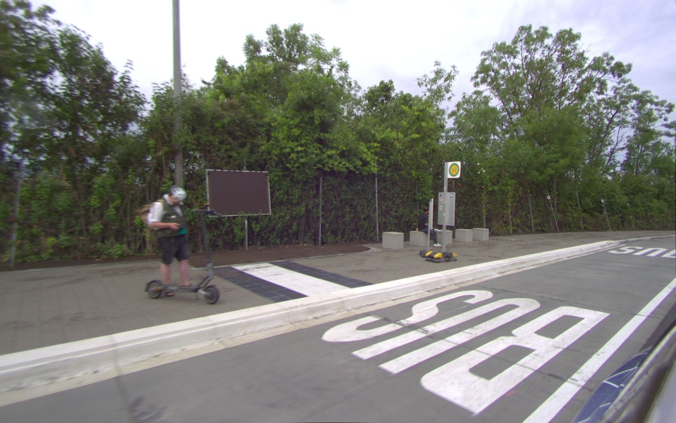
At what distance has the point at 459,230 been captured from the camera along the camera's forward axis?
1442 cm

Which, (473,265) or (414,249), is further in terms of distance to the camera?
(414,249)

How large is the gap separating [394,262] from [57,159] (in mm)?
9651

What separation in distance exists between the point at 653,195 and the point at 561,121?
16.3m

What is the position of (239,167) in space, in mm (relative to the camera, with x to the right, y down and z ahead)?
(-2839, -1170, 10587)

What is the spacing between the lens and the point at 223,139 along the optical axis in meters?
10.1

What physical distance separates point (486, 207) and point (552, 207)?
710 cm

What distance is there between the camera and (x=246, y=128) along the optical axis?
35.3ft

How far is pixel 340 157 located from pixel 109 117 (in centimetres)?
665

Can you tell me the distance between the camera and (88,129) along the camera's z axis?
26.2 ft

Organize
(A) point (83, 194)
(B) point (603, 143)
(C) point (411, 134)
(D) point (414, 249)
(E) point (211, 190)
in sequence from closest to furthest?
(A) point (83, 194) < (E) point (211, 190) < (D) point (414, 249) < (C) point (411, 134) < (B) point (603, 143)

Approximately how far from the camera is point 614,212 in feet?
78.9

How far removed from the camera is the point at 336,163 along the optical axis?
468 inches

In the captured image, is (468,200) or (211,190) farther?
(468,200)

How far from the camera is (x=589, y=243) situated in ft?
45.8

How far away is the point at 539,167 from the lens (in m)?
21.1

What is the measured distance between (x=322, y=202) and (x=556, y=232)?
15.7 metres

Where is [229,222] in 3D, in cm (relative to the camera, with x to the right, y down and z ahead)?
(-299, 41, 1007)

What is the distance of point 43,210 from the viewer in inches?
294

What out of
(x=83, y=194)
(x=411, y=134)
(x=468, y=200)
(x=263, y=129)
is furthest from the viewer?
(x=468, y=200)

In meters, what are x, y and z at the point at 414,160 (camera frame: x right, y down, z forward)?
(3.32, -1.84, 14.39)

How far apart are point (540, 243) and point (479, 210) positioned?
407cm

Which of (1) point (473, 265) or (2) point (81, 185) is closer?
(1) point (473, 265)
